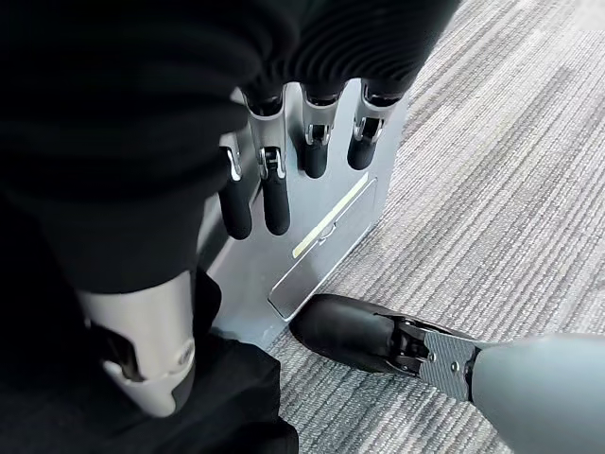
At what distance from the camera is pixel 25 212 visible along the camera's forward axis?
1.93 inches

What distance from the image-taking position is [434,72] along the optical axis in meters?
0.473

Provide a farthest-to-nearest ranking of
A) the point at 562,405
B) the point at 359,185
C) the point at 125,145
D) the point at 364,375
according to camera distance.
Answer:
the point at 364,375 > the point at 359,185 > the point at 562,405 > the point at 125,145

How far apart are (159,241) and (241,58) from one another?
3.7 centimetres

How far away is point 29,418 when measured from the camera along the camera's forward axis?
72 millimetres

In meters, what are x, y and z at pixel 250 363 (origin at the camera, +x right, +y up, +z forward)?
(-0.020, -0.067, 0.162)

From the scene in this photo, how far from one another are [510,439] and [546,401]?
1.07 inches

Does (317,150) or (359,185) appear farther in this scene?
(359,185)

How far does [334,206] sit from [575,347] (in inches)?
5.82

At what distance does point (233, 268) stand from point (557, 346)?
13.7cm

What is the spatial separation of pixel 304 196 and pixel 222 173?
0.110 meters

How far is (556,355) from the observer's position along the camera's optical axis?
0.110m

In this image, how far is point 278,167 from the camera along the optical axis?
0.413ft

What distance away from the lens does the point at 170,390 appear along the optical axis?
0.076m

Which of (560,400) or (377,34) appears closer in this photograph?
(377,34)

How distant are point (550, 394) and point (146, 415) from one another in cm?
15.2

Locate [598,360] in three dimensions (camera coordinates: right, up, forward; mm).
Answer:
(105, -41, 98)

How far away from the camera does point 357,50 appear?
0.066 m

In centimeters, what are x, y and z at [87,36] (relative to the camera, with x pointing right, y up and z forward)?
(-2.7, 2.8, 4.1)

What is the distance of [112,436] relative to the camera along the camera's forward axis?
0.088 m

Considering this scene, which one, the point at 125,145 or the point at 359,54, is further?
the point at 359,54

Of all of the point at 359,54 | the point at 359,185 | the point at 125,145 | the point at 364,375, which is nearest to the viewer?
the point at 125,145

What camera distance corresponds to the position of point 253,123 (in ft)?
0.364
